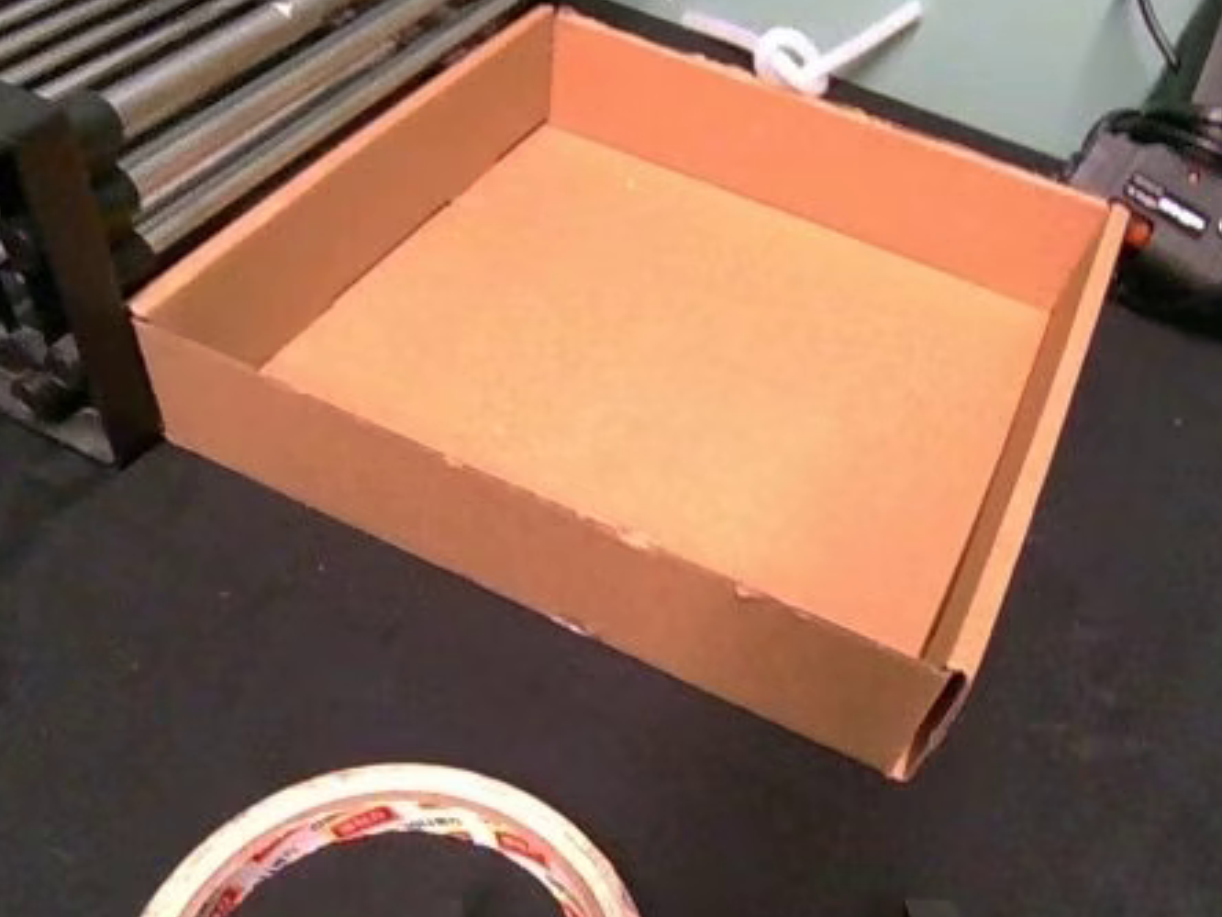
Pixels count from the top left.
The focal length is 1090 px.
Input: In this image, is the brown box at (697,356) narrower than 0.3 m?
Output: yep
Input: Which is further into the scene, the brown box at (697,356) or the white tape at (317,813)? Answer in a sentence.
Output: Of the brown box at (697,356) and the white tape at (317,813), the one with the larger depth is the brown box.
